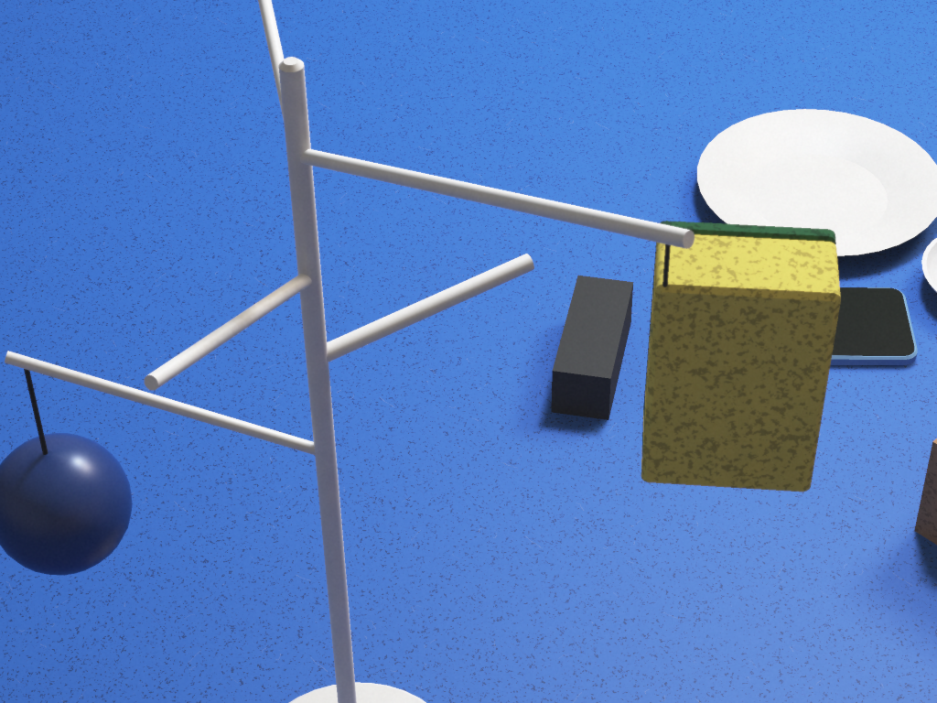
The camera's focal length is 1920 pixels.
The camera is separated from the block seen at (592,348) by 48 inches.
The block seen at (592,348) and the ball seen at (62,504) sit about 18 inches from each other.
